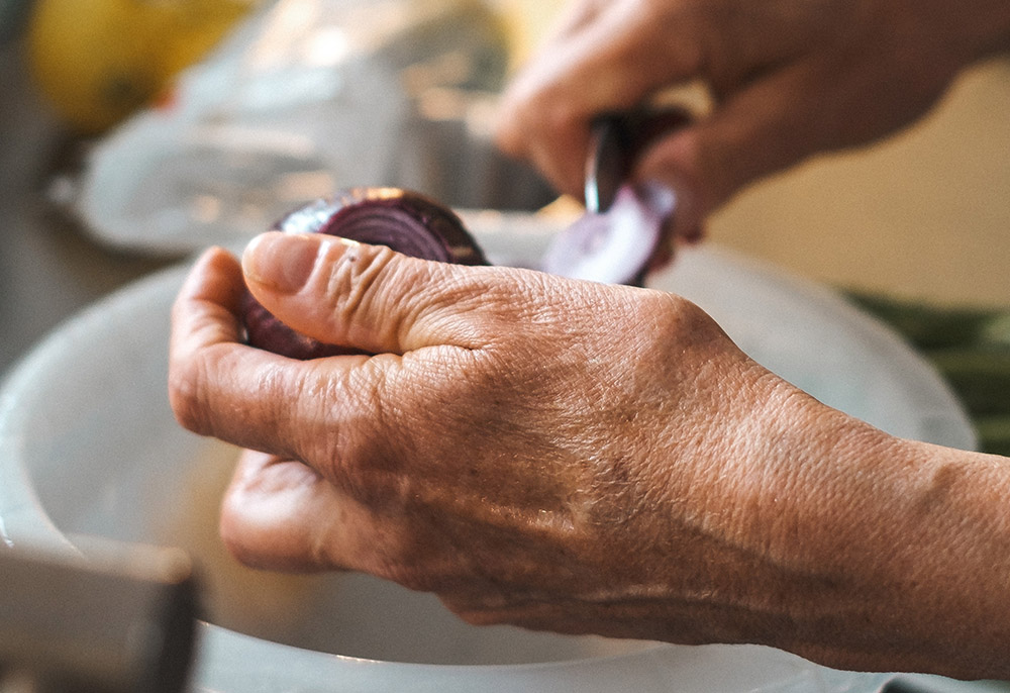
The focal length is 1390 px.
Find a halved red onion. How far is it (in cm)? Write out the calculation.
Location: (364, 226)
Edge pixels: (246, 325), (436, 202)
Apparent size = √((436 − 246)² + (325 − 202)²) = 226 px
Real size ≈ 6.4 cm
Depth = focal length × real size ÷ apparent size = 1390 × 6.4 ÷ 226 = 39.4 cm
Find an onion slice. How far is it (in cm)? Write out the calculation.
Location: (614, 238)
Edge pixels: (550, 273), (676, 200)
Apparent size = √((676 − 550)² + (273 − 200)²) = 146 px
Real size ≈ 4.9 cm
Depth = focal length × real size ÷ apparent size = 1390 × 4.9 ÷ 146 = 46.7 cm
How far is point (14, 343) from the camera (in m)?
0.60
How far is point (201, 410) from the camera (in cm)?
37.9
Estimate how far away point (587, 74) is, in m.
0.52
